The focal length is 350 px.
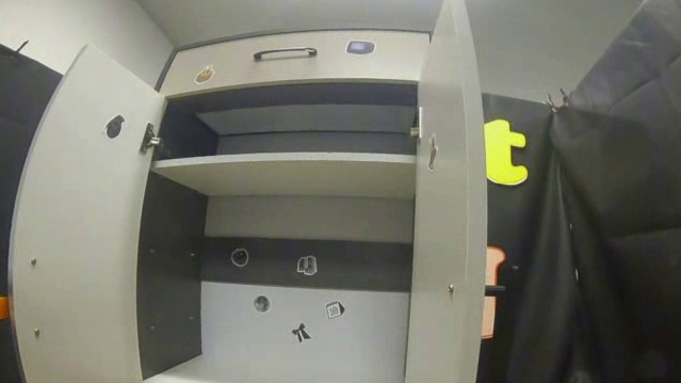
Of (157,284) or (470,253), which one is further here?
(157,284)

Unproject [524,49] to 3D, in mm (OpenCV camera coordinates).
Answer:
(684, -695, 1116)

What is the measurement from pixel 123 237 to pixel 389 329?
603mm

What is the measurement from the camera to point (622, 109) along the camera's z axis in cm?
64.9

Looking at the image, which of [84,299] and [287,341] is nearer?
[84,299]

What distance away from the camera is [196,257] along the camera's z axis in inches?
29.58

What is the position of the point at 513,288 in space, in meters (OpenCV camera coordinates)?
(0.551, 0.326, 0.942)

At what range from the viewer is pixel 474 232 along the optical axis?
20.8 centimetres

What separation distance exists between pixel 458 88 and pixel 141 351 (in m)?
0.664

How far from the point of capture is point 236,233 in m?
0.805

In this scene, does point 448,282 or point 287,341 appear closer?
point 448,282

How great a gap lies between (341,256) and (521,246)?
2.029ft

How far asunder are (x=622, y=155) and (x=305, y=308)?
0.921 meters

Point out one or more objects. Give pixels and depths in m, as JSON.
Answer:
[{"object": "shoe cabinet", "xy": [294, 59], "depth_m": 0.582}]

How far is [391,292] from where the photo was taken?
2.418 ft

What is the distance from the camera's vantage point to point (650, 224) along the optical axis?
1.760 feet

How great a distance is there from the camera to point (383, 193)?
2.479 ft

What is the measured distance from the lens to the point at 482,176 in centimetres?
22.0
